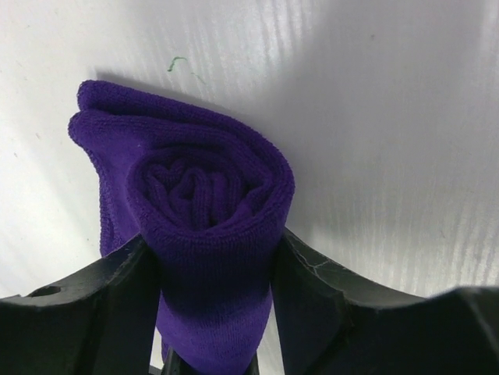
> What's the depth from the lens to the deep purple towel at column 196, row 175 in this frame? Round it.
The deep purple towel has a depth from the camera of 13 centimeters.
